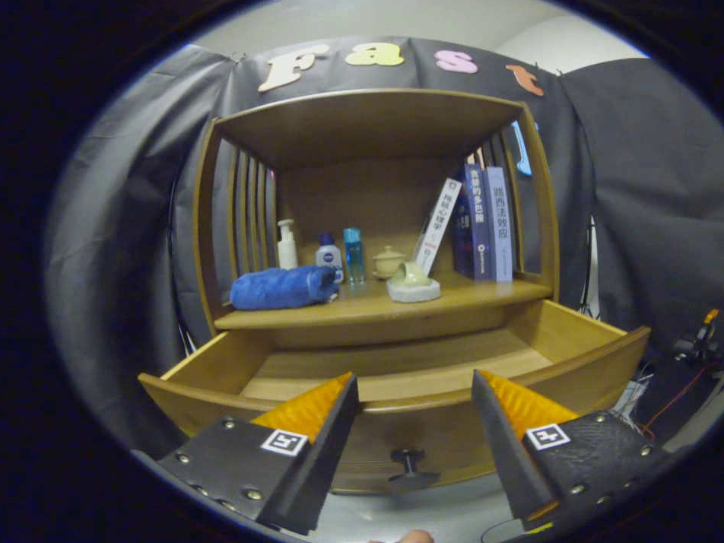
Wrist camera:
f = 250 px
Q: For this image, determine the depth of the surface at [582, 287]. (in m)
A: ~0.801m
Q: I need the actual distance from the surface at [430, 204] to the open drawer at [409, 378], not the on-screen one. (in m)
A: ~0.514m
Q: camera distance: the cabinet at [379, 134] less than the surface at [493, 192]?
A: No
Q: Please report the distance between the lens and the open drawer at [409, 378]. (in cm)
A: ~32.8cm
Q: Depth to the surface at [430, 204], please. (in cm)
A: ~64.0cm
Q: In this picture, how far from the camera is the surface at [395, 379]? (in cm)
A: ~33.1cm
